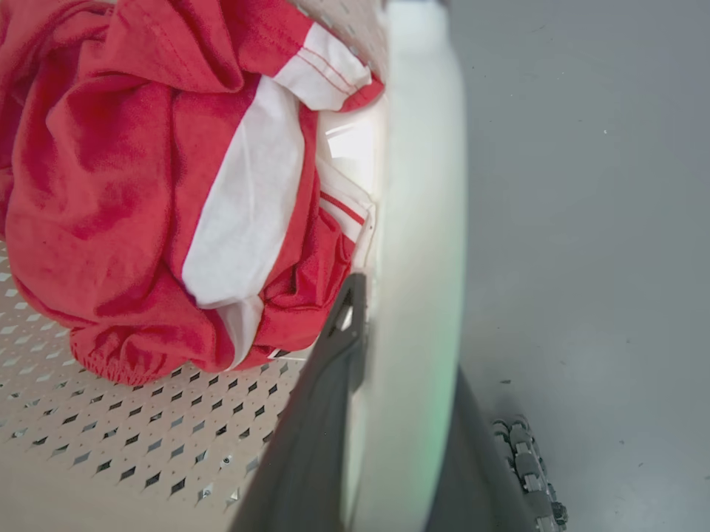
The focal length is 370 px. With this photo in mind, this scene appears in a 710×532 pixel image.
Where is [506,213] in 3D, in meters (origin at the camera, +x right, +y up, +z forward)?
(0.178, 0.063, 0.421)

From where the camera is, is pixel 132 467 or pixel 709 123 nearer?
pixel 132 467

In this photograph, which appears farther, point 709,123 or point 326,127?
point 709,123

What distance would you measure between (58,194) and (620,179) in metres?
0.486

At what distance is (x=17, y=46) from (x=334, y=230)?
0.181 metres

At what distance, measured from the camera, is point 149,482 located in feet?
0.556

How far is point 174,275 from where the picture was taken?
18.8cm

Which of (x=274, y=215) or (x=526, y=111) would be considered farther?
(x=526, y=111)

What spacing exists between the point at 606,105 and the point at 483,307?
26.6 cm

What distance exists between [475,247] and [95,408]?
0.385m

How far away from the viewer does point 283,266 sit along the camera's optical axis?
0.190 meters

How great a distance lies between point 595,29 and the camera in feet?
1.179

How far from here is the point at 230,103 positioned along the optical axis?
176 mm

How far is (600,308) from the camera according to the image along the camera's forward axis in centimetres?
41.9

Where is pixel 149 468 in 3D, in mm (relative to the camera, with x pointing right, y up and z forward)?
(-97, -95, 174)

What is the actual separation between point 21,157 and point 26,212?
0.090 feet

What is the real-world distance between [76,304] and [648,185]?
1.672 feet

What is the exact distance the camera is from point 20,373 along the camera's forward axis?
19.7 centimetres

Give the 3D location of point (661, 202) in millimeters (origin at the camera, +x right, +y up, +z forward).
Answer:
(338, 71, 376)

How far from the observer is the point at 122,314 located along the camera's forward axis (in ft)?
0.590

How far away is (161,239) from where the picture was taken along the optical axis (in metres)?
0.176
